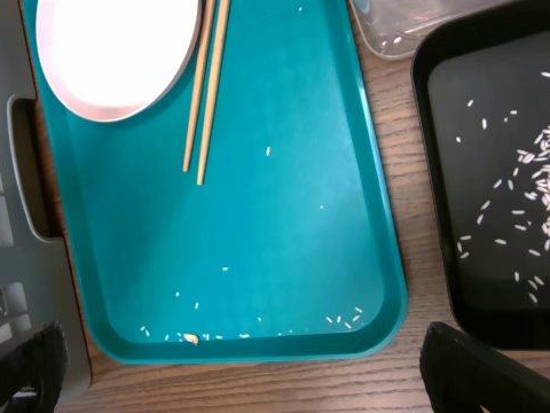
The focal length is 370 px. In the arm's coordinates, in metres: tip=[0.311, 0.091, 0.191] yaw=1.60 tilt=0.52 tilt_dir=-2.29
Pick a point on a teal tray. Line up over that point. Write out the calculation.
Teal tray: pixel (266, 244)
Spot straight below the gripper: (347, 232)
Error right in the image ≈ -0.063 m
Error up in the image ≈ -0.014 m
Image right, in the arm's axes = (cos(yaw), sin(yaw)) = (cos(1.60), sin(1.60)) = (-0.029, 1.000)
Image up, in the arm's axes = (-sin(yaw), cos(yaw)) = (-1.000, -0.029)
Move = error right * image right + error up * image up = -0.063 * (-0.029, 1.000) + (-0.014) * (-1.000, -0.029) = (0.016, -0.063) m
New position = tip + move = (0.311, 0.091) + (0.016, -0.063) = (0.327, 0.028) m
Length of the move = sqrt(0.016^2 + (-0.063)^2) = 0.065 m
Already lined up (within 0.02 m)? 0.065 >= 0.02, so no
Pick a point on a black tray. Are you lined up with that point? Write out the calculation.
Black tray: pixel (482, 57)
Spot straight below the gripper: (347, 232)
Error right in the image ≈ 0.080 m
Error up in the image ≈ 0.116 m
Image right, in the arm's axes = (cos(yaw), sin(yaw)) = (cos(1.60), sin(1.60)) = (-0.029, 1.000)
Image up, in the arm's axes = (-sin(yaw), cos(yaw)) = (-1.000, -0.029)
Move = error right * image right + error up * image up = 0.080 * (-0.029, 1.000) + 0.116 * (-1.000, -0.029) = (-0.118, 0.077) m
New position = tip + move = (0.311, 0.091) + (-0.118, 0.077) = (0.193, 0.168) m
Length of the move = sqrt((-0.118)^2 + 0.077^2) = 0.141 m
Lined up (within 0.02 m)? 0.141 >= 0.02, so no
